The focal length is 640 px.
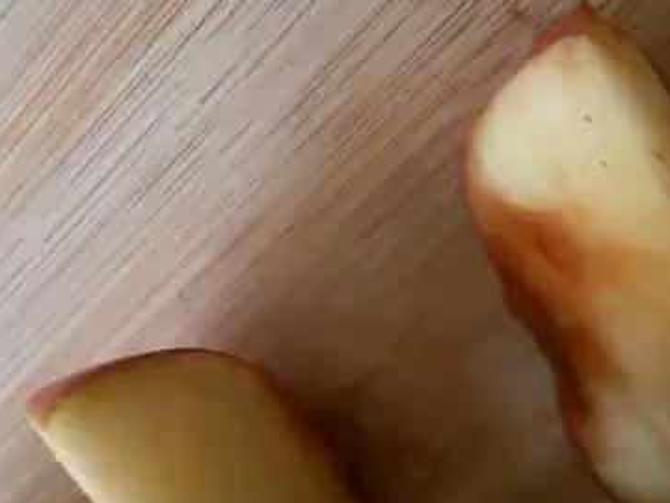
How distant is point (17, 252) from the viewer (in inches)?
5.13

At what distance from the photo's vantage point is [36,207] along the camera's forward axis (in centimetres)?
12.7

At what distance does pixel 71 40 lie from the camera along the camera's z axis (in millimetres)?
117

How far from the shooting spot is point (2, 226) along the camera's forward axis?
0.129 metres

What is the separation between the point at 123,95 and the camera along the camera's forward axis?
119 mm

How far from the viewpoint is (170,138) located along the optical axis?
12.0 centimetres
